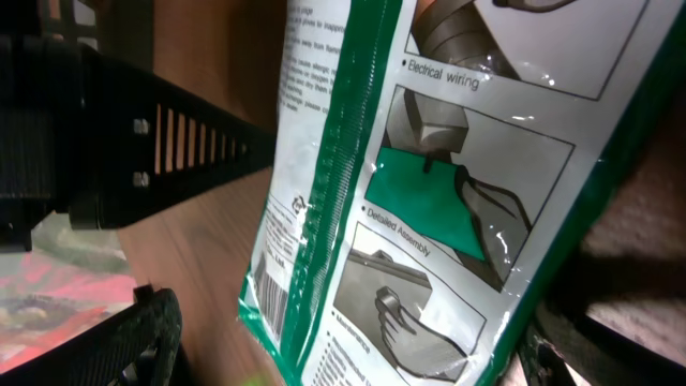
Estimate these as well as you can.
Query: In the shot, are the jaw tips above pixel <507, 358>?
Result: Yes.
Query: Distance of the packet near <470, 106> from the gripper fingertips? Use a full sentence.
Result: Right now, the packet near <470, 106> is 2.6 inches from the gripper tips.
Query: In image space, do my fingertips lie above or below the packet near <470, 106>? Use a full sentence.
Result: In the picture, the fingertips are below the packet near <470, 106>.
